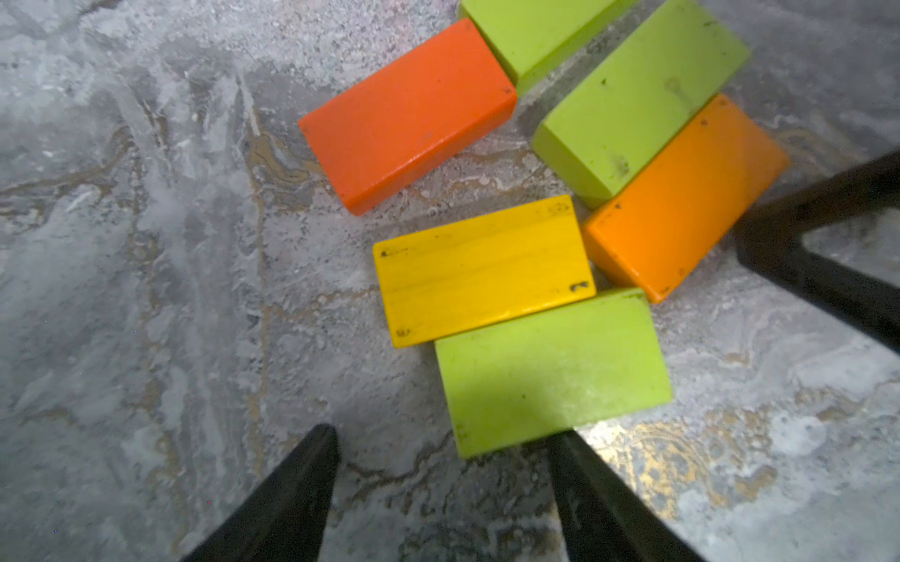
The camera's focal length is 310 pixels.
Sideways and up-down adjustment to point the claw at the orange block at (438, 98), in millimetres?
Move 1 mm to the left and 87 mm up to align with the orange block at (438, 98).
For the next grasp on the green block at (542, 373), shift left or shift right?
Right, no doubt.
In the image from the wrist camera, what shift lines the gripper up on the yellow block at (470, 274), in millimetres?
7 mm to the right and 47 mm up.
Vertical offset of the green block at (542, 373) w.r.t. gripper axis, tool frame. In millimetres, please.
27 mm up.
In the direction the gripper is pointing, how far off is the orange block at (438, 98), in millimetres?
Something like 39 mm.
